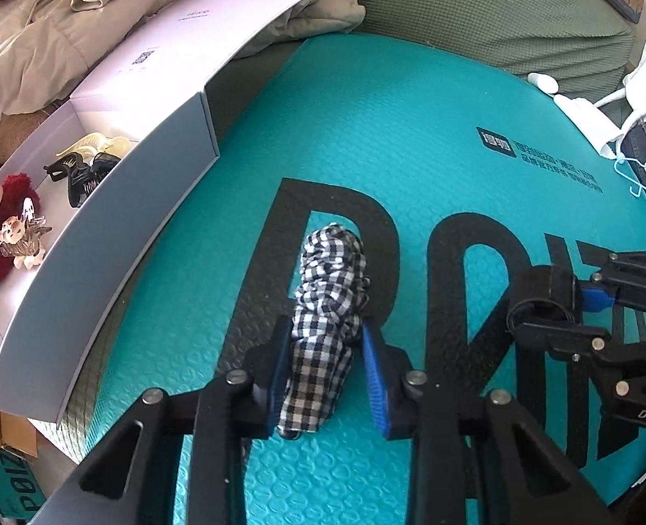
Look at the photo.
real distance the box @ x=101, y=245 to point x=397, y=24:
60.2cm
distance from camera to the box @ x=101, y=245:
11.3cm
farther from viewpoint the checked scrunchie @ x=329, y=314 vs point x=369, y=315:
point x=369, y=315
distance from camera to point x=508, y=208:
17.9cm
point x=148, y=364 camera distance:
11.6cm
